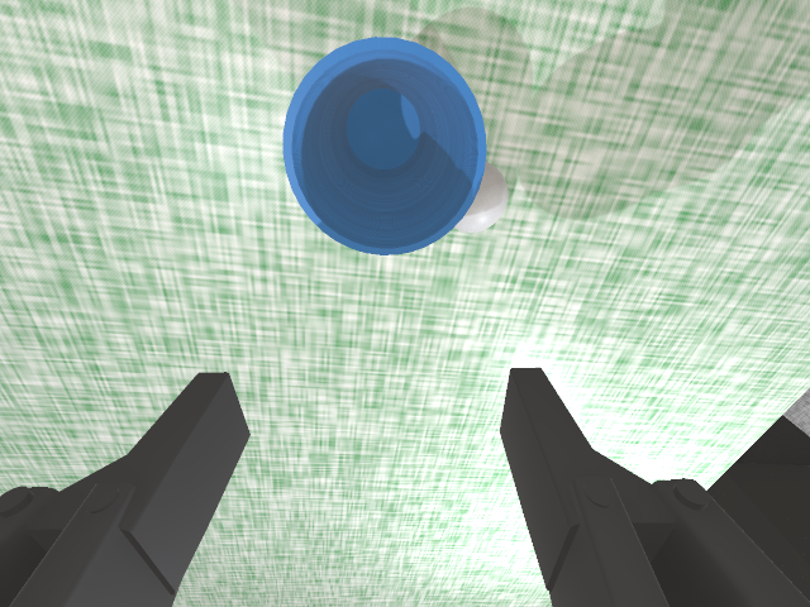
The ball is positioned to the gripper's right.
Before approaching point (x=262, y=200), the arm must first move 8.4 cm left and 1.4 cm up.
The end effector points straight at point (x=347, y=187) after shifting 1.9 cm left and 3.4 cm up.
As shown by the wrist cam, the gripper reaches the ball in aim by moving up.
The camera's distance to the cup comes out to 21.5 cm.
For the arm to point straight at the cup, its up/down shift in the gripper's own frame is 4.7 cm up.
